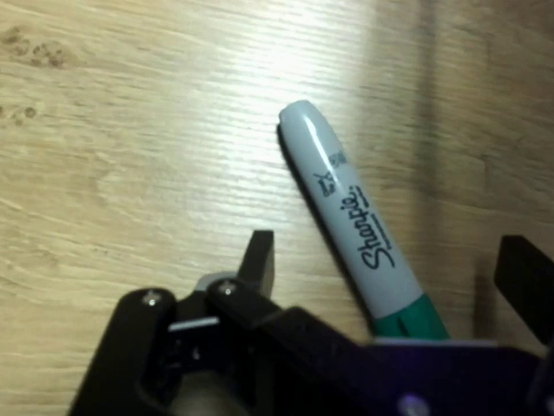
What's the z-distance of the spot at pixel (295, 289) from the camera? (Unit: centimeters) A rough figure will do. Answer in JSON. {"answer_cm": 17}
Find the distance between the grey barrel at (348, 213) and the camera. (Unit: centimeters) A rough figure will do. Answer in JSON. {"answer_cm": 16}
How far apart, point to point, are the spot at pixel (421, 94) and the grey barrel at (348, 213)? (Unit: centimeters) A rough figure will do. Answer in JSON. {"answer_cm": 7}
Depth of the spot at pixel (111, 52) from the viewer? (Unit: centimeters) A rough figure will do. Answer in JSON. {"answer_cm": 18}
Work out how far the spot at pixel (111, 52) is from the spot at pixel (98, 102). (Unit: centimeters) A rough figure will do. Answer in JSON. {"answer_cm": 2}
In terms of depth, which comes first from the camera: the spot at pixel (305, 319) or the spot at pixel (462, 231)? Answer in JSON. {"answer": "spot at pixel (305, 319)"}
